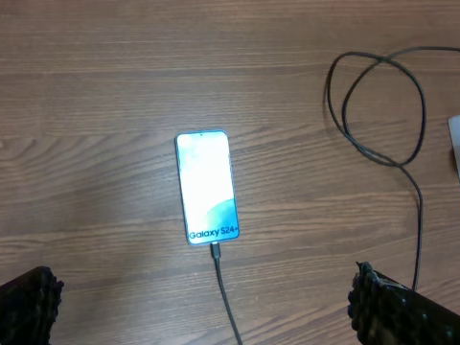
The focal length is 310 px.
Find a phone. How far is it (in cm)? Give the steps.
Position in the image: (203, 153)
Opposite edges: (200, 131), (214, 241)
Span in the image = √((214 - 200)² + (241 - 131)²) = 111 px
Real span ≈ 15.7 cm
Depth = focal length · real span / span in the image = 310 · 15.7 / 111 = 43.8 cm
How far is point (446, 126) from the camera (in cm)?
56.2
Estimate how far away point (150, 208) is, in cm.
43.0
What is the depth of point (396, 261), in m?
0.509
